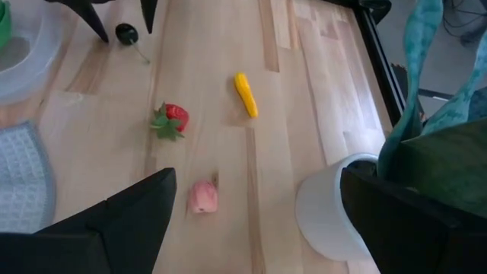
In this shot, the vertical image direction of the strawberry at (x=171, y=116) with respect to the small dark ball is down.
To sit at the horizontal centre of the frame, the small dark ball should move right.
